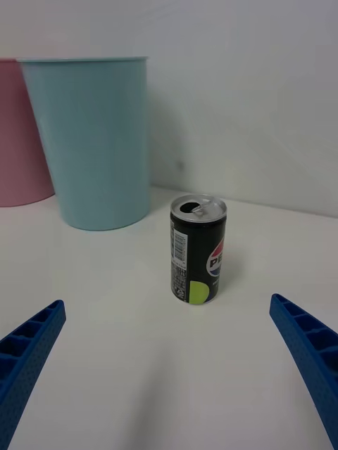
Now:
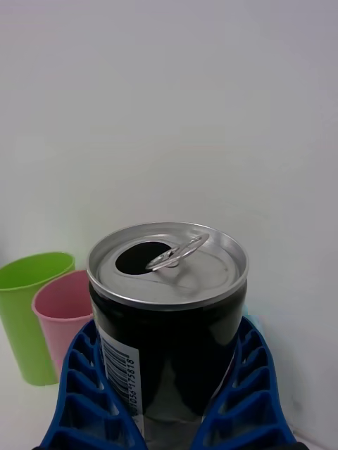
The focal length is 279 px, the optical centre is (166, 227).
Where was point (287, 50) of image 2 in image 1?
out of view
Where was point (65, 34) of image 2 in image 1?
out of view
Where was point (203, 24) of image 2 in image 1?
out of view
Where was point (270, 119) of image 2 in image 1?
out of view
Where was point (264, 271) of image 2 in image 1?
[153, 30]
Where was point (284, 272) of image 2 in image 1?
[169, 27]
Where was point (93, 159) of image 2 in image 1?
out of view
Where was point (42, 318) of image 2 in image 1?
out of view
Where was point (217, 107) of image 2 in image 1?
out of view
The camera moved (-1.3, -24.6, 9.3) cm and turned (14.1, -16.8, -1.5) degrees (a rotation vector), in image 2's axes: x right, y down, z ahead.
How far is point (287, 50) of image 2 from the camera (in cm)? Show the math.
In image 1: out of view, so can't triangulate
Depth by eye ≈ 28.2 cm
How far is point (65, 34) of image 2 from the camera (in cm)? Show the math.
In image 1: out of view, so can't triangulate
Depth by eye ≈ 47.2 cm
